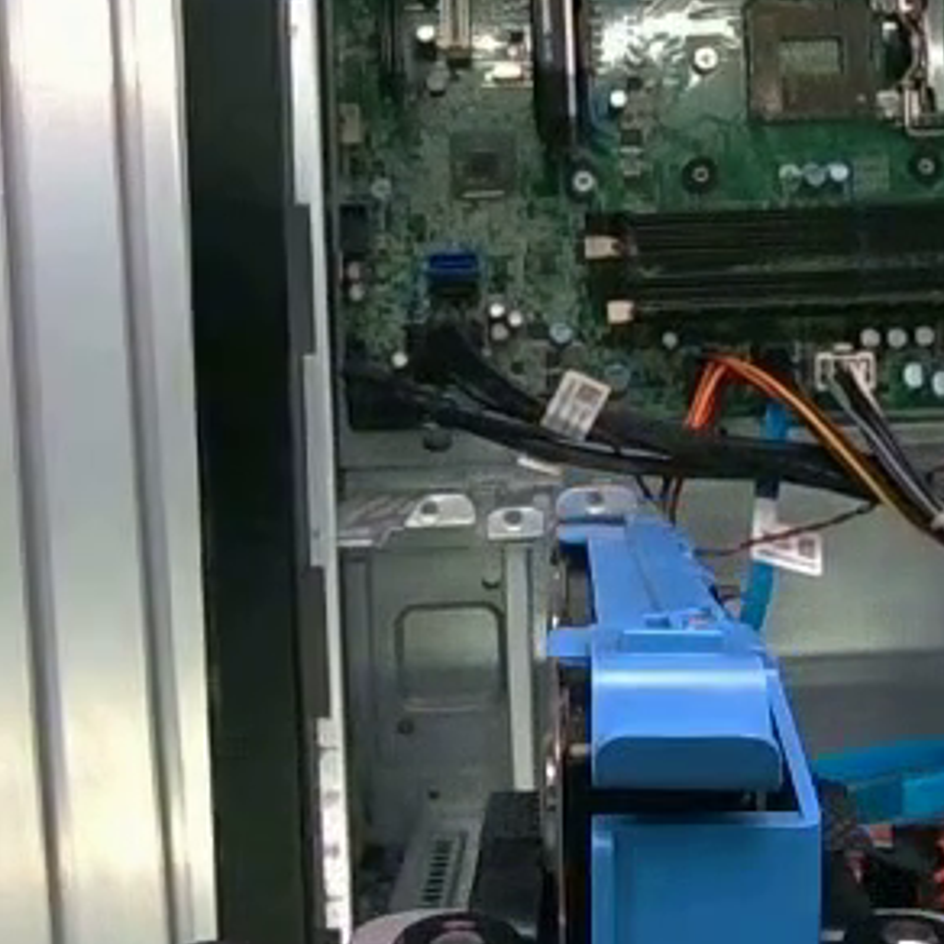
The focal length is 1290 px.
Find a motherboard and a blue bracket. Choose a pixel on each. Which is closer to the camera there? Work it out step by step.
Motherboard: pixel (638, 143), depth ≈ 42.1 cm
Blue bracket: pixel (709, 887), depth ≈ 11.9 cm
Depths: 11.9 < 42.1
Answer: blue bracket
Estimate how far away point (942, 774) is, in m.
0.259
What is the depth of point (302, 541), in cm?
26.3
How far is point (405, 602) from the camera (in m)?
0.435
